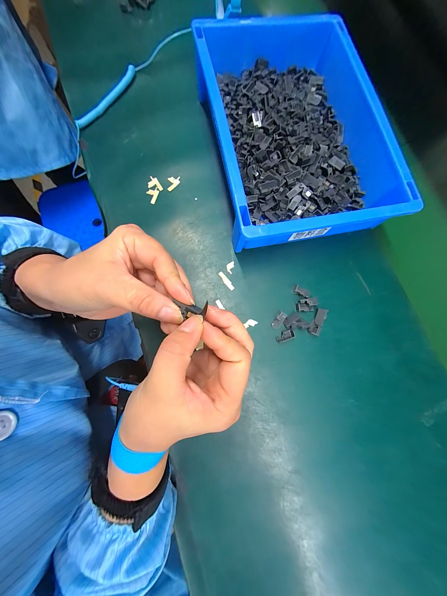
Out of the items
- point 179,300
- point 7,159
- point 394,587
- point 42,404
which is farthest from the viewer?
point 7,159

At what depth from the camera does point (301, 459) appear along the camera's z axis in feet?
0.725

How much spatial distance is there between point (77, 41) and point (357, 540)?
0.834m

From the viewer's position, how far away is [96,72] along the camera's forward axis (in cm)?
32.8

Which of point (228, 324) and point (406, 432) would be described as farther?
point (406, 432)

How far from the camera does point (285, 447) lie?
223 mm

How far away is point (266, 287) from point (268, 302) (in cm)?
2.0

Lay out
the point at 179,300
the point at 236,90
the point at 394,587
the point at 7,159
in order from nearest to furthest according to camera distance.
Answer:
the point at 179,300 < the point at 394,587 < the point at 236,90 < the point at 7,159

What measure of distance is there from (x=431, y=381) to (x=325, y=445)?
0.151 m

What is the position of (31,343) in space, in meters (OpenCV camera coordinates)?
(-0.175, 0.042, 0.177)

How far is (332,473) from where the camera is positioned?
0.218 metres

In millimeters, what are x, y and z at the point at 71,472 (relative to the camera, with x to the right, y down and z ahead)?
(-133, 152, 170)

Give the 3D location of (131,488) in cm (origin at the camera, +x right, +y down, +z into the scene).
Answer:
(-7.0, 14.6, 14.9)

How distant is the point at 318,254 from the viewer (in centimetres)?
26.7

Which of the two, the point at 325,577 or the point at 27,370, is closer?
the point at 27,370

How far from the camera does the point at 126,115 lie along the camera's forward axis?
0.307 metres

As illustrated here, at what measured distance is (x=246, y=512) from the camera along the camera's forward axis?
21.8cm

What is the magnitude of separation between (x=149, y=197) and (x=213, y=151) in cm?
12.1

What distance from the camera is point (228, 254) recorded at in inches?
10.48

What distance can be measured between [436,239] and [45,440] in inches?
34.04

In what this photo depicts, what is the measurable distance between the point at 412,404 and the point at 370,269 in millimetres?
171

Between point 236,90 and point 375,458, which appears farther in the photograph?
point 236,90

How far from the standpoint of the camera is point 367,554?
0.208m
